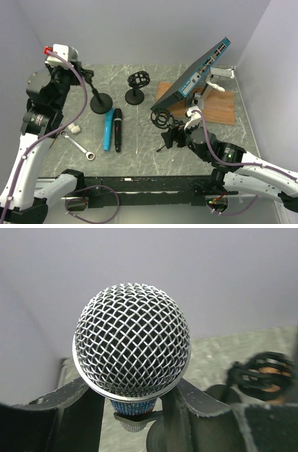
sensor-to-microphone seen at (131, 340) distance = 80 mm.
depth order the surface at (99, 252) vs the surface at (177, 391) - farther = The surface at (99, 252).
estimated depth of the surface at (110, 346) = 81 mm.
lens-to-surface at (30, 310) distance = 604 mm.
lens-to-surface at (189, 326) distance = 711 mm.
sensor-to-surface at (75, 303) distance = 602 mm.
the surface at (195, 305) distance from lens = 650 mm.
